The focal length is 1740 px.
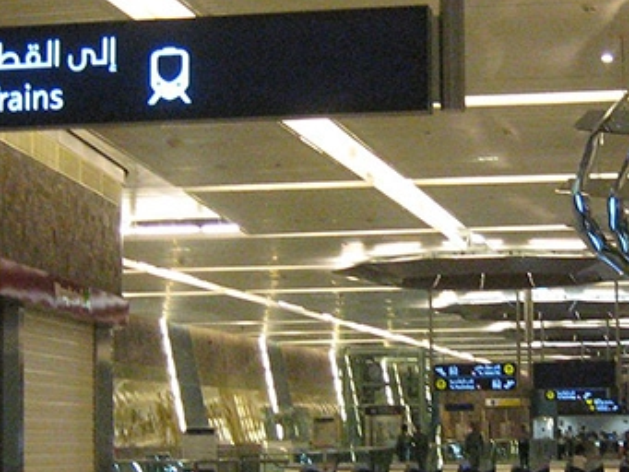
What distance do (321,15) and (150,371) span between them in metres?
31.3

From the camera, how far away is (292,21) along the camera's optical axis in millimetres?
6459

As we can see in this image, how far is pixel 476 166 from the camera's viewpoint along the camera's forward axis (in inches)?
718

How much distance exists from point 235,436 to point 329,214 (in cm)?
2074

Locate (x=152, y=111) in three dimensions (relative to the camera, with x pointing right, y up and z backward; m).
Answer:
(-0.60, 0.46, -6.58)

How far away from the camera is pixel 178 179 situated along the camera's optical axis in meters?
19.0

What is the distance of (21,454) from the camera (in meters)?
15.7

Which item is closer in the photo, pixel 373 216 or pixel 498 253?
pixel 373 216

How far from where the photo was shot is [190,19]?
21.7 feet

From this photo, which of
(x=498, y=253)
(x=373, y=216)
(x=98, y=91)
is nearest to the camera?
(x=98, y=91)

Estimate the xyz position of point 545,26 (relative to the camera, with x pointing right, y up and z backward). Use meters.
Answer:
(1.63, 1.49, -12.27)

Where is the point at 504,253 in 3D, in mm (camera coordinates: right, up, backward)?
(2943, -271, -26901)

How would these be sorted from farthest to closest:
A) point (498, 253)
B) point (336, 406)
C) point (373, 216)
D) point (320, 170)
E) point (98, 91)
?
1. point (336, 406)
2. point (498, 253)
3. point (373, 216)
4. point (320, 170)
5. point (98, 91)

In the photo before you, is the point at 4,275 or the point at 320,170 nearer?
the point at 4,275

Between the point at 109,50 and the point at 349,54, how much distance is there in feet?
3.24

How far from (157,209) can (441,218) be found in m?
3.65

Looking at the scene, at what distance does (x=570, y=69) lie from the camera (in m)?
13.6

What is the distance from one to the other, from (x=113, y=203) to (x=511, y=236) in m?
8.44

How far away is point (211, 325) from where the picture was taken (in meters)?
40.0

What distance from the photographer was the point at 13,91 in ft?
22.3

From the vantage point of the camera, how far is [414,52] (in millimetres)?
6232

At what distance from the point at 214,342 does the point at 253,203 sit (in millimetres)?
20941

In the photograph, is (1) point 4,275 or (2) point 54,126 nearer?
(2) point 54,126
